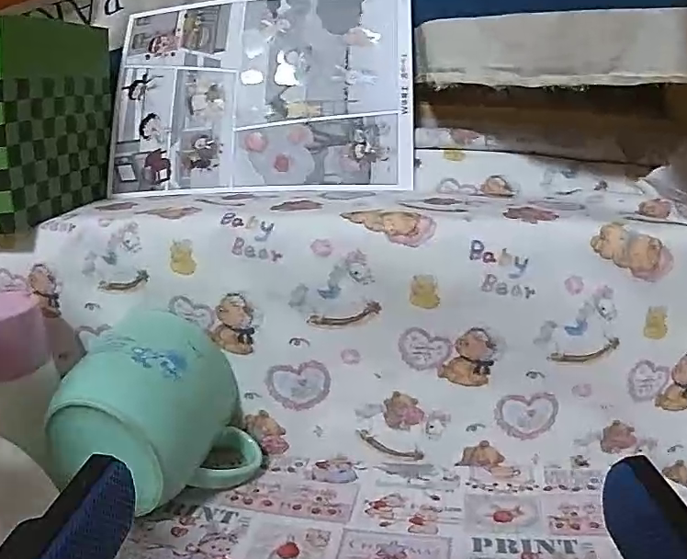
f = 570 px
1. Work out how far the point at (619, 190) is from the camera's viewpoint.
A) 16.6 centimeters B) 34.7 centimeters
B
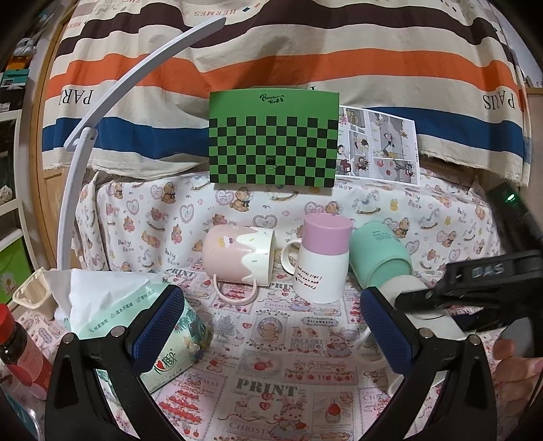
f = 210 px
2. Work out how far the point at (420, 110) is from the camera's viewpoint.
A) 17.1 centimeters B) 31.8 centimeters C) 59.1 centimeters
B
